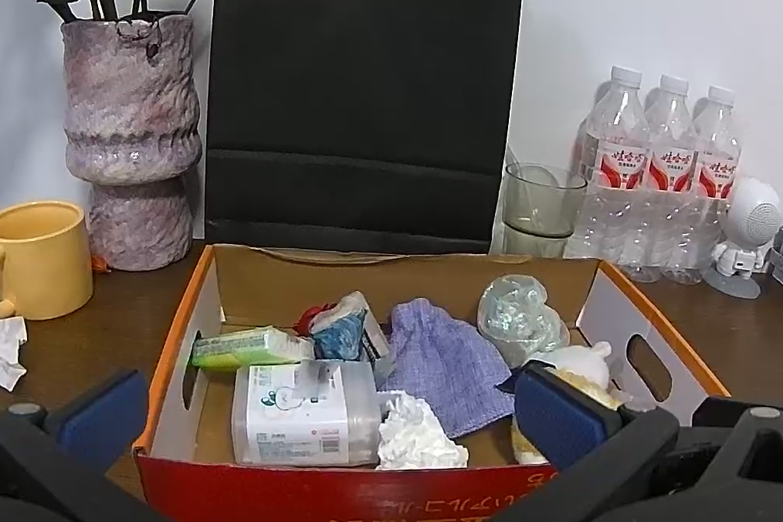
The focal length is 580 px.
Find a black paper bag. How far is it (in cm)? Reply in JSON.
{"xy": [360, 86], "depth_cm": 46.3}
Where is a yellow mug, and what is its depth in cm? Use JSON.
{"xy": [35, 259], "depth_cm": 42.5}
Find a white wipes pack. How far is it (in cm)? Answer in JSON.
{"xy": [306, 414], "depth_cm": 30.8}
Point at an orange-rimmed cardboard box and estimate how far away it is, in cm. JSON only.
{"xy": [174, 333], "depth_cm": 32.2}
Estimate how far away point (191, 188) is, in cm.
58.9
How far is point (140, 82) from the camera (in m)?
0.46
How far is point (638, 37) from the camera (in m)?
0.53
